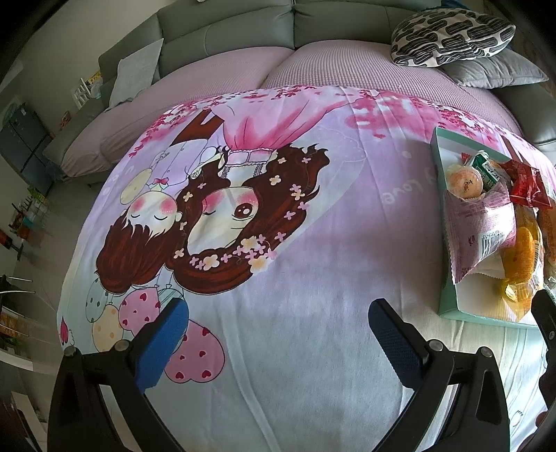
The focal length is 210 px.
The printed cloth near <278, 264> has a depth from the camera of 7.3 inches.
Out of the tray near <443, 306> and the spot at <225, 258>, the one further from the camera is the spot at <225, 258>.
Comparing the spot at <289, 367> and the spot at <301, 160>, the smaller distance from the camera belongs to the spot at <289, 367>.
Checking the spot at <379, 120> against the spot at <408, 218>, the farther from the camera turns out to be the spot at <379, 120>.
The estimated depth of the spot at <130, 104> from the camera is 25.8 inches.
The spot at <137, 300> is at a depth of 7.5 inches.
